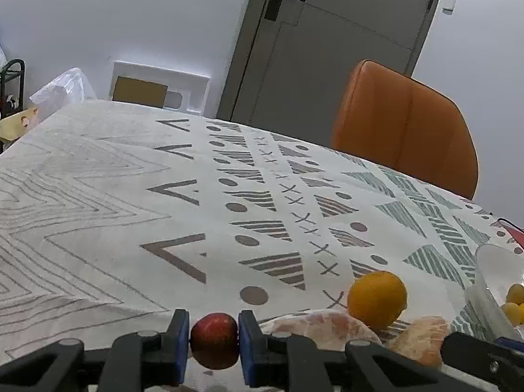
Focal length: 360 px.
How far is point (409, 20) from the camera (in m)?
1.379
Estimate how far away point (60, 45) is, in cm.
144.9
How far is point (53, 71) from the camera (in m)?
1.515
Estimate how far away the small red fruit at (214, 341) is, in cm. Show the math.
Actual span ≈ 2.2 cm
Edge pixels: (214, 312), (214, 370)
Apparent span = 370 − 312 = 58 px
Depth = focal length × actual span ÷ apparent span = 360 × 2.2 ÷ 58 = 13.7 cm
